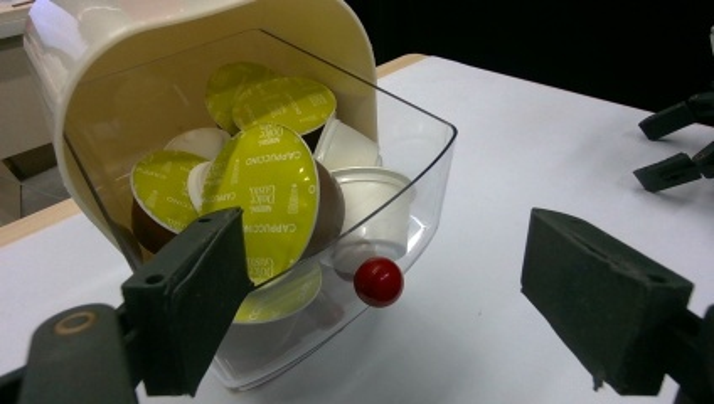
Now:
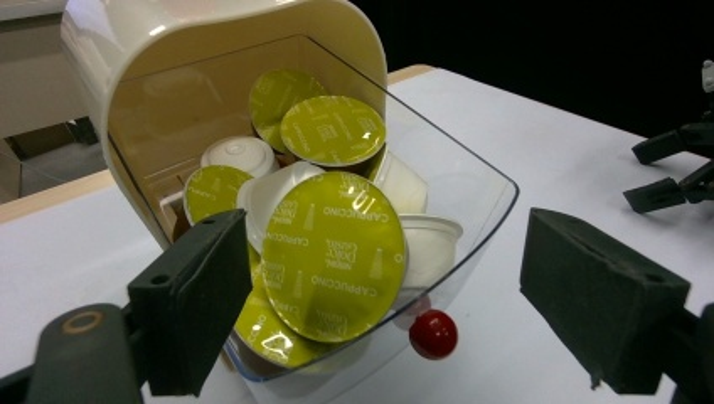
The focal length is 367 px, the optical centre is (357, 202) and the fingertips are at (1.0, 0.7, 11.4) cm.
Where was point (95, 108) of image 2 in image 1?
[51, 119]
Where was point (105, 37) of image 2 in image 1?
[70, 53]
